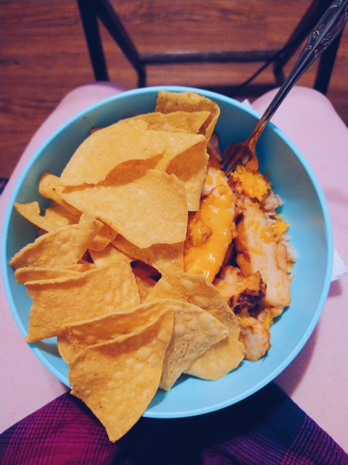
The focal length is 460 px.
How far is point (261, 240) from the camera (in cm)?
29.7
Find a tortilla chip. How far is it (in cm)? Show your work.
Pixel: (137, 203)
Endpoints: (62, 187), (187, 217)
Size in pixels = sqrt((187 - 62)^2 + (217 - 187)^2) = 129 px
Physical size ≈ 7.8 cm
Distance = focal length * physical size / size in pixels = 460 * 7.8 / 129 = 27.8 cm
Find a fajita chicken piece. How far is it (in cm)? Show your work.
Pixel: (263, 255)
Endpoints: (244, 204), (282, 307)
Size in pixels = sqrt((282 - 244)^2 + (307 - 204)^2) = 110 px
Physical size ≈ 6.9 cm
Distance = focal length * physical size / size in pixels = 460 * 6.9 / 110 = 28.9 cm
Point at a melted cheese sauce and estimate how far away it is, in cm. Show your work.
Pixel: (210, 233)
Endpoints: (197, 274), (223, 184)
Size in pixels = sqrt((223 - 197)^2 + (274 - 184)^2) = 94 px
Physical size ≈ 5.8 cm
Distance = focal length * physical size / size in pixels = 460 * 5.8 / 94 = 28.4 cm
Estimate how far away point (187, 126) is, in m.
0.289
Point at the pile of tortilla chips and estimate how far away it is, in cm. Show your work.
Pixel: (99, 256)
Endpoints: (113, 441), (160, 92)
Size in pixels = sqrt((160 - 113)^2 + (441 - 92)^2) = 352 px
Physical size ≈ 20.7 cm
Distance = focal length * physical size / size in pixels = 460 * 20.7 / 352 = 27.1 cm
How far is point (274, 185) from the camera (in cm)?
31.6
